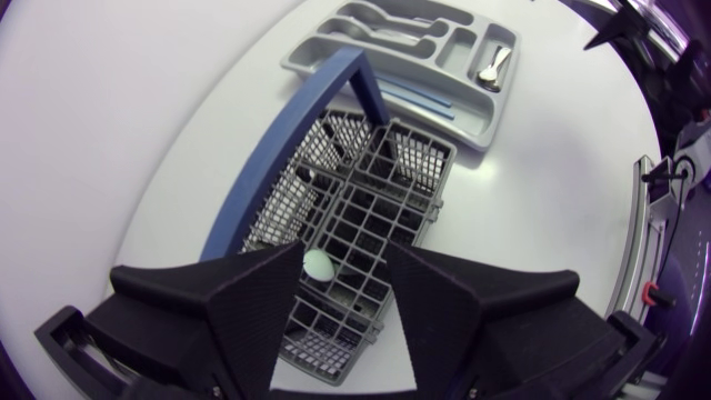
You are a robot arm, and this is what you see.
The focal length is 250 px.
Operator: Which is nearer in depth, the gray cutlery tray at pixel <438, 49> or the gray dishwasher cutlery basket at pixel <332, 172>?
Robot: gray dishwasher cutlery basket
